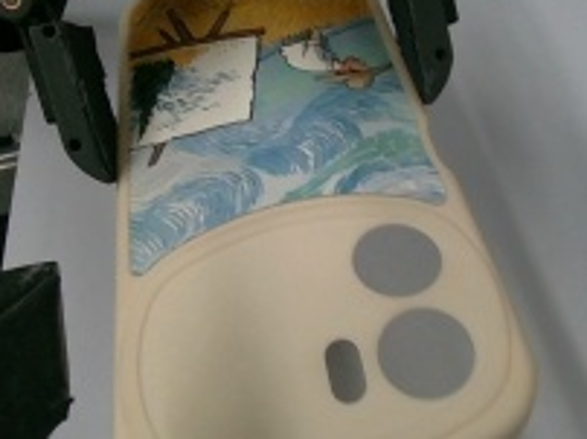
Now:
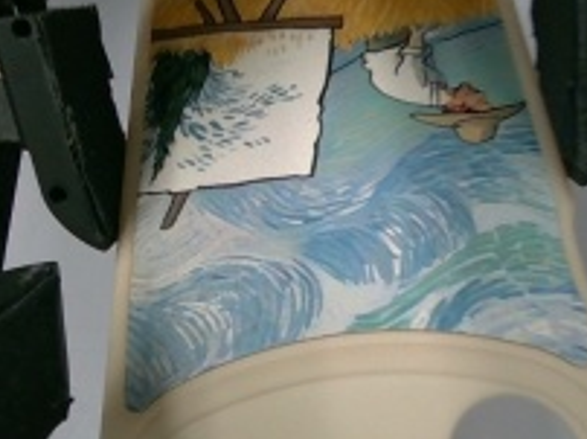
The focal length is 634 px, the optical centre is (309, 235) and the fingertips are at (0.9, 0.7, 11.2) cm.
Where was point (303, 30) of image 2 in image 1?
[238, 39]
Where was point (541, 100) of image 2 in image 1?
[401, 58]
